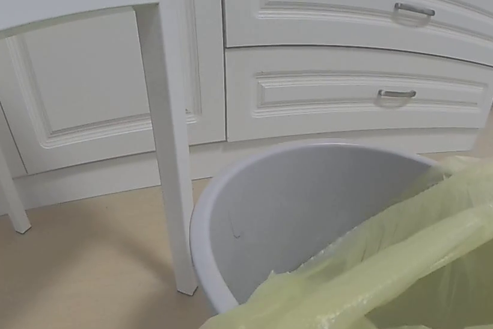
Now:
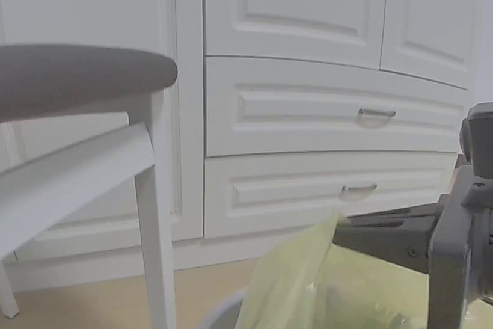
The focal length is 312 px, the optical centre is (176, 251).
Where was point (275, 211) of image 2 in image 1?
[304, 113]
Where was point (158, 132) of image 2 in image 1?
out of view
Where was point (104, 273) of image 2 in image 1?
[119, 183]
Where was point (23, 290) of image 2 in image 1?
[36, 207]
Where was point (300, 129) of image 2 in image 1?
[331, 20]
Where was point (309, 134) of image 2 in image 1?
[341, 26]
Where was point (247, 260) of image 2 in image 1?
hidden
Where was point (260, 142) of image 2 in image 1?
[286, 33]
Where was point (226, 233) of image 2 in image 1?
[251, 136]
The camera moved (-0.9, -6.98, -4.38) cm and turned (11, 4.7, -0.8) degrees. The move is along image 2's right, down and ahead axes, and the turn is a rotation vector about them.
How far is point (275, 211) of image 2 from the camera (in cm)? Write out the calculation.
Same point in image 1: (304, 113)
Lens distortion: too large to triangulate
Estimated depth: about 67.6 cm
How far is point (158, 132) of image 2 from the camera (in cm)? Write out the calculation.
Same point in image 1: out of view, so can't triangulate
Estimated depth: about 26.7 cm
